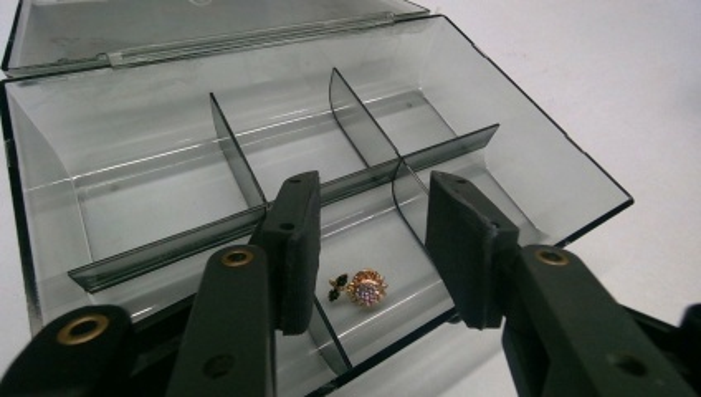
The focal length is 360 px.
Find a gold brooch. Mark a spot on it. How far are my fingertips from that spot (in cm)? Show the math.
Where the fingertips would meet: pixel (381, 222), depth ≈ 11.4 cm
Gold brooch: pixel (366, 286), depth ≈ 13.3 cm
Forward = object depth - fingertip depth = 13.3 - 11.4 = 1.9 cm
Right of the fingertips ≈ -0.4 cm
Down from the fingertips ≈ 2.5 cm
Straight-line distance = √(forward² + right² + down²) = √(1.9² + (-0.4)² + 2.5²) = 3.2 cm
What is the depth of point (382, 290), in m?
0.135
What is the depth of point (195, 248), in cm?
12.4
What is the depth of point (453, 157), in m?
0.173
